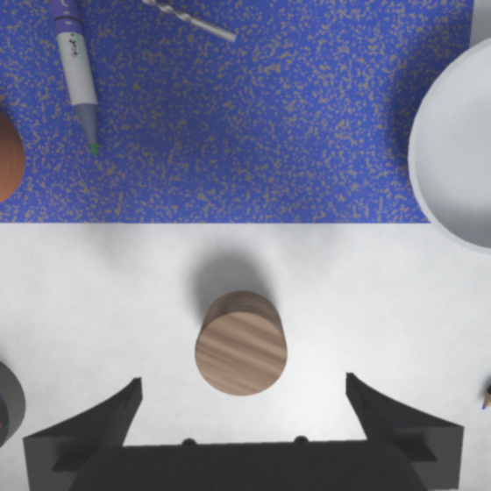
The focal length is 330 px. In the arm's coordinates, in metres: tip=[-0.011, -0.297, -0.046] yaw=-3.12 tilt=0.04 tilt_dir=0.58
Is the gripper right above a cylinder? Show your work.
Cylinder: pixel (241, 345)
Spot straight below the gripper: (244, 365)
Error right in the image ≈ -0.002 m
Error up in the image ≈ 0.011 m
Image right, in the arm's axes = (cos(yaw), sin(yaw)) = (cos(-3.12), sin(-3.12)) = (-1.000, -0.022)
Image up, in the arm's axes = (-sin(yaw), cos(yaw)) = (0.022, -1.000)
Move = error right * image right + error up * image up = -0.002 * (-1.000, -0.022) + 0.011 * (0.022, -1.000) = (0.002, -0.011) m
Target = tip + move = (-0.011, -0.297) + (0.002, -0.011) = (-0.009, -0.308) m
Distance to move = sqrt(0.002^2 + (-0.011)^2) = 0.011 m
Lined up (within 0.02 m)? 0.011 < 0.02, so yes
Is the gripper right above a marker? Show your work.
Marker: pixel (76, 66)
Spot straight below the gripper: (244, 365)
Error right in the image ≈ -0.080 m
Error up in the image ≈ 0.149 m
Image right, in the arm's axes = (cos(yaw), sin(yaw)) = (cos(-3.12), sin(-3.12)) = (-1.000, -0.022)
Image up, in the arm's axes = (-sin(yaw), cos(yaw)) = (0.022, -1.000)
Move = error right * image right + error up * image up = -0.080 * (-1.000, -0.022) + 0.149 * (0.022, -1.000) = (0.083, -0.147) m
Target = tip + move = (-0.011, -0.297) + (0.083, -0.147) = (0.072, -0.444) m
Distance to move = sqrt(0.083^2 + (-0.147)^2) = 0.169 m
Lined up (within 0.02 m)? 0.169 >= 0.02, so no
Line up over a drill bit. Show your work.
Drill bit: pixel (194, 21)
Spot straight below the gripper: (244, 365)
Error right in the image ≈ -0.023 m
Error up in the image ≈ 0.171 m
Image right, in the arm's axes = (cos(yaw), sin(yaw)) = (cos(-3.12), sin(-3.12)) = (-1.000, -0.022)
Image up, in the arm's axes = (-sin(yaw), cos(yaw)) = (0.022, -1.000)
Move = error right * image right + error up * image up = -0.023 * (-1.000, -0.022) + 0.171 * (0.022, -1.000) = (0.027, -0.170) m
Target = tip + move = (-0.011, -0.297) + (0.027, -0.170) = (0.016, -0.467) m
Distance to move = sqrt(0.027^2 + (-0.170)^2) = 0.172 m
Lined up to begin with (within 0.02 m)? 0.172 >= 0.02, so no
